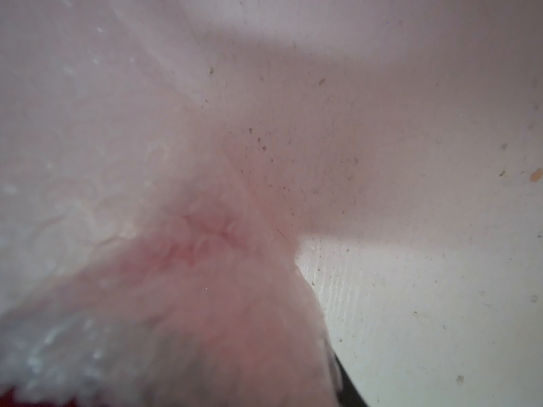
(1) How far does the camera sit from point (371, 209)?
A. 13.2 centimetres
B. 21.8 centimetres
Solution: A
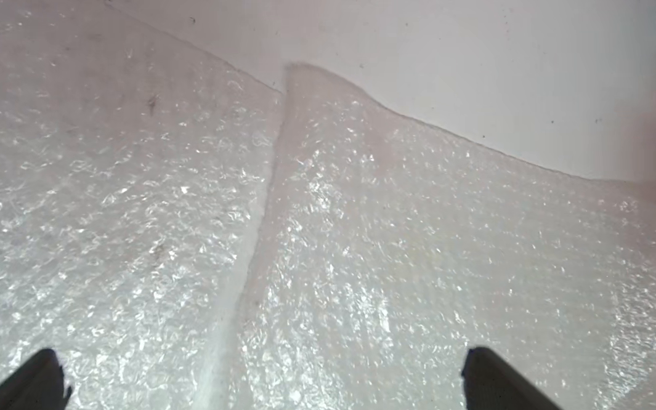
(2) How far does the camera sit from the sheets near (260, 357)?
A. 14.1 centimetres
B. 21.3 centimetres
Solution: B
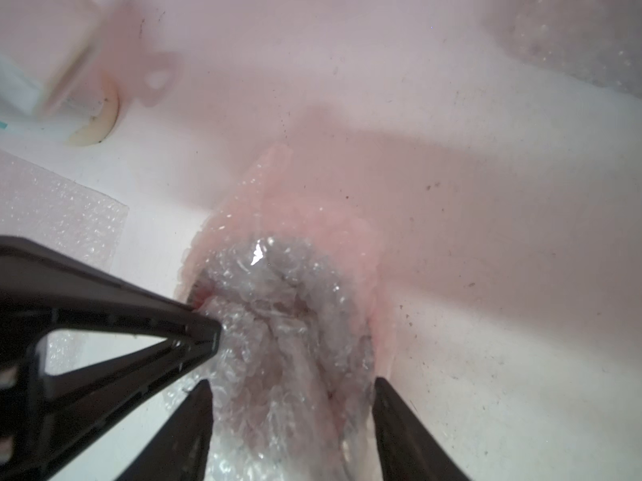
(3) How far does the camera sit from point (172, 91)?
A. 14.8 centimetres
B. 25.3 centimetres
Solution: B
